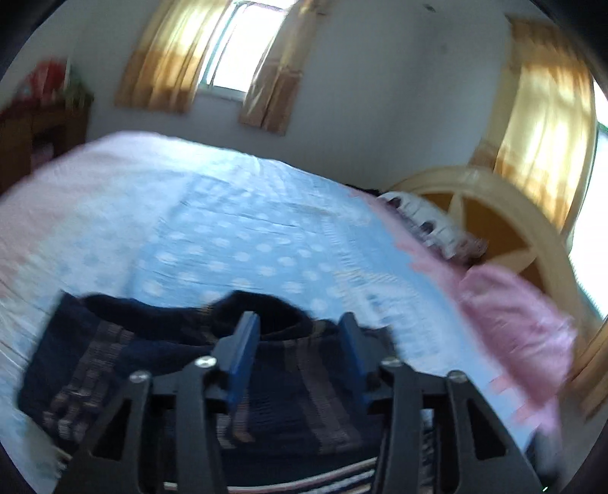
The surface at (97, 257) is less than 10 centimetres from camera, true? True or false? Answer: False.
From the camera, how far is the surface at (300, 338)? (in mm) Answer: ~265 millimetres.
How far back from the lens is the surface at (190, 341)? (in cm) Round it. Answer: ~22 centimetres.
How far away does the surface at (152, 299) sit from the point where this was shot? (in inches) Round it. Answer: ~10 inches.
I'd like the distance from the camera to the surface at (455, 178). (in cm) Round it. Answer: ~116 centimetres.
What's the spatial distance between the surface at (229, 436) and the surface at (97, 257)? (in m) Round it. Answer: ~0.31 metres.
